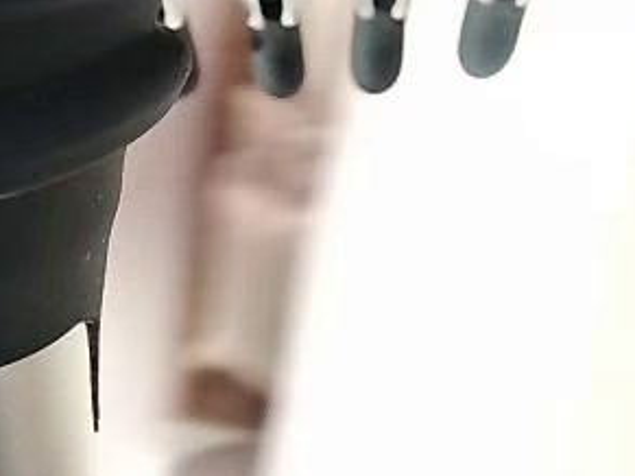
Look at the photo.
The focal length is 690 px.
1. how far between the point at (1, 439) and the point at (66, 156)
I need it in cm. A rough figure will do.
Approximately 3 cm.
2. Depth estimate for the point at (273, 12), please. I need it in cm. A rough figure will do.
Approximately 19 cm.
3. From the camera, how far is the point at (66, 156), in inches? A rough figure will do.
Approximately 2 in.
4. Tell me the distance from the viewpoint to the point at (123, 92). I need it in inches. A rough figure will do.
Approximately 2 in.
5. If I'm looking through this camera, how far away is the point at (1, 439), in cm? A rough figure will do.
Approximately 6 cm.
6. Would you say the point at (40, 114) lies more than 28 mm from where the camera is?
Yes.
